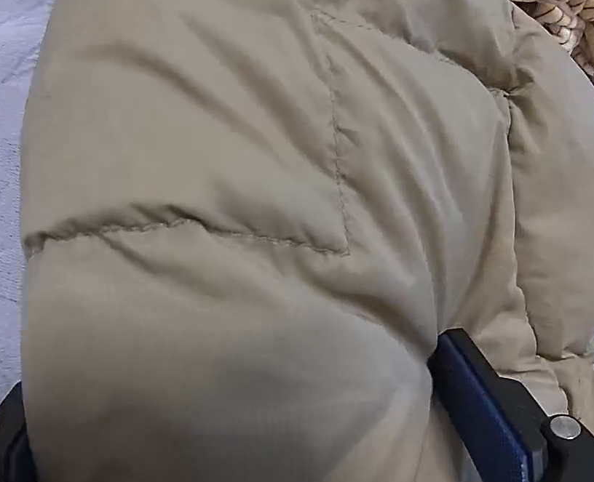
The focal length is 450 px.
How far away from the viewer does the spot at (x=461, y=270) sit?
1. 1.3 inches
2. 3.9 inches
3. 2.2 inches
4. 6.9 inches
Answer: 2
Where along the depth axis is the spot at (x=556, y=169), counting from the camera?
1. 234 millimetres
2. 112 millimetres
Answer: 2
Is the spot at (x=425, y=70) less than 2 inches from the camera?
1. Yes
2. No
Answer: 2
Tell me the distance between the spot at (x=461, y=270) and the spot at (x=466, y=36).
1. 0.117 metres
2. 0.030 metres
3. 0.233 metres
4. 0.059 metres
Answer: 4
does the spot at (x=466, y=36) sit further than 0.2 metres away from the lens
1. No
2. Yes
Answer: 1
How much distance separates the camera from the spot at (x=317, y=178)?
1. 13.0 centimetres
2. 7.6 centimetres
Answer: 2
